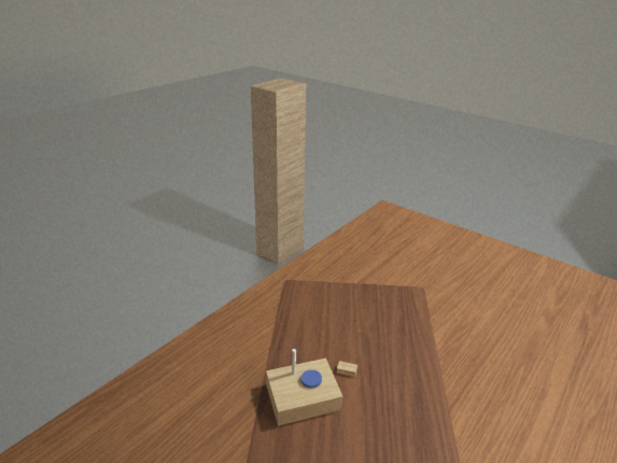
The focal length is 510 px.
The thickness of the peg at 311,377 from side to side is 3.2 centimetres.
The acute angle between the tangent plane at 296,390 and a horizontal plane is 0°.
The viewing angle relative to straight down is 60°.
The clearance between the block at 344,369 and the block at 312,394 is 1.7 centimetres.
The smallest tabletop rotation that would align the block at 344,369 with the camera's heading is 74°.
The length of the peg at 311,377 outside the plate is 0.6 centimetres.
